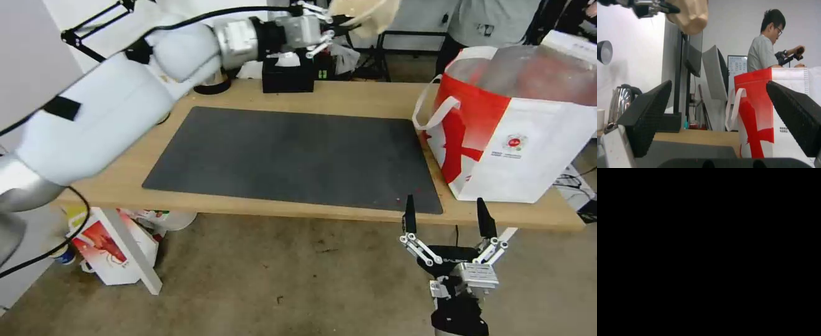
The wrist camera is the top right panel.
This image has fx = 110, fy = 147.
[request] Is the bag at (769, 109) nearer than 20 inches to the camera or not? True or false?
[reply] true
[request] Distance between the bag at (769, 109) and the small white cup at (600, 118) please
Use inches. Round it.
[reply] 38 inches
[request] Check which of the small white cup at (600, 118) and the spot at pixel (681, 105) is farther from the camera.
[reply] the spot at pixel (681, 105)
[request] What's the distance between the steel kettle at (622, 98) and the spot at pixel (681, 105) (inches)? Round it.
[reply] 31 inches
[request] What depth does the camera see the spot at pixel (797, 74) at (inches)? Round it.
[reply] 12 inches
